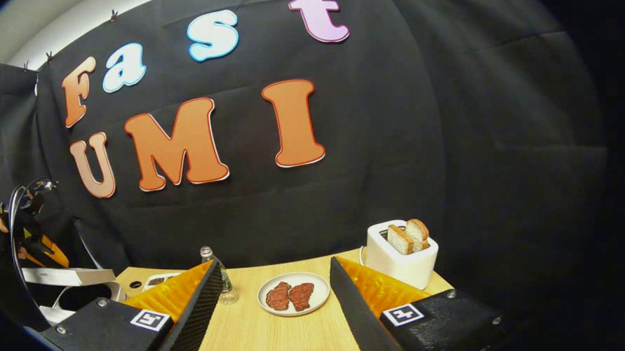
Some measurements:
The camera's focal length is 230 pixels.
Give me the range from the camera to pixel [364, 83]. No need to be exact. Tell me briefly. -> Close to 673mm.
Tell me the distance from the viewpoint to pixel [439, 141]. No need to be exact. Tell me briefly. -> Somewhere near 749mm.
Depth-wise, which is further back, pixel [299, 326] or pixel [336, 199]? Answer in a sentence. -> Pixel [336, 199] is deeper.
If I drew a straight line from pixel [439, 141] to pixel [336, 199], how long would it be? No need to be exact. Tell me briefly. -> About 466mm, straight-line.
Determine the distance from pixel [339, 55] to pixel [200, 7]. No need to be exact. Answer in a sentence. -> I get 544mm.
What is the Euclidean distance between pixel [364, 83] and pixel [147, 64]? No need to be exact. Tell me briefly. -> Roughly 751mm.
